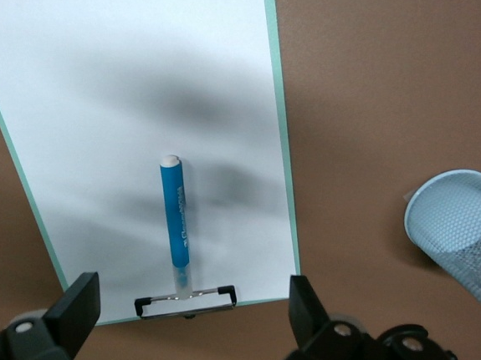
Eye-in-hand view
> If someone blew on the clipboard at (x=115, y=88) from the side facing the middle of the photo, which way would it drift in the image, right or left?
left
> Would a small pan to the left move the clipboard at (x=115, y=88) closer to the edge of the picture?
no
